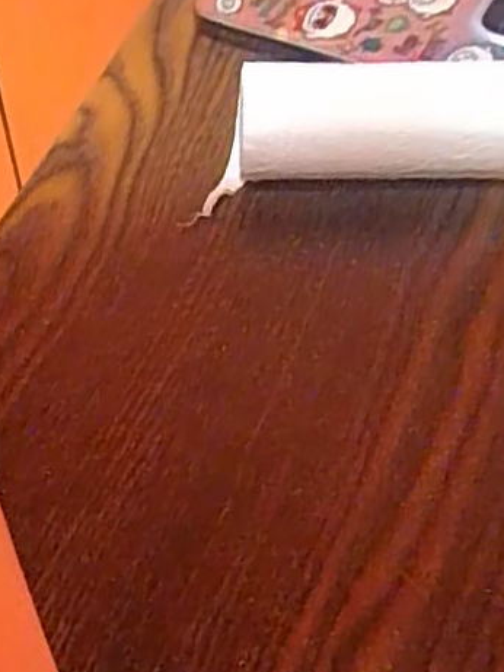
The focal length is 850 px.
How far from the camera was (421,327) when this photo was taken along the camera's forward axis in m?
0.288

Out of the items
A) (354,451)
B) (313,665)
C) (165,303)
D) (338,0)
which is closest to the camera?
(313,665)

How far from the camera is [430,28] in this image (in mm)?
354

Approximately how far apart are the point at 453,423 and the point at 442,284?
0.053 m

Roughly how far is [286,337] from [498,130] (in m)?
0.096

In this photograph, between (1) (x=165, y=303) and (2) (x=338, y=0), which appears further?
(2) (x=338, y=0)

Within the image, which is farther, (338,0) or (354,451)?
(338,0)

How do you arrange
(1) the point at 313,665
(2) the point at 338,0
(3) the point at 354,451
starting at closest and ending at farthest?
(1) the point at 313,665
(3) the point at 354,451
(2) the point at 338,0

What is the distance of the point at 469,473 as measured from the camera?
261 mm

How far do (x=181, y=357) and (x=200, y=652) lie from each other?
0.096m

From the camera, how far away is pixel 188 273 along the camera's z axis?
0.302m

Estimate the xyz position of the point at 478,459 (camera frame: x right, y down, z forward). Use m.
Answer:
(0.068, 0.038, 0.263)

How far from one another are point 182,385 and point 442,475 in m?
0.084

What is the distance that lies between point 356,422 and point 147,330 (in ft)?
0.246

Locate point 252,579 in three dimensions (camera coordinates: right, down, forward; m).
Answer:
(0.000, 0.069, 0.237)

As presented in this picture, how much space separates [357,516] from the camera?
25.0 cm

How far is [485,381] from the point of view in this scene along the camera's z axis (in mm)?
277

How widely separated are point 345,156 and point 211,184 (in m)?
0.047

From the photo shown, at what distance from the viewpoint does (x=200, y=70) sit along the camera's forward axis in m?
0.342

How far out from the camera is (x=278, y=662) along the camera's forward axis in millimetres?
223

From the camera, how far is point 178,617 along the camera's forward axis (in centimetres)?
23.0

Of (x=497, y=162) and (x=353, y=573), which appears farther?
(x=497, y=162)

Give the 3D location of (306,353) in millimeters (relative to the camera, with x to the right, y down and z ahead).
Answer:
(17, 6, 281)
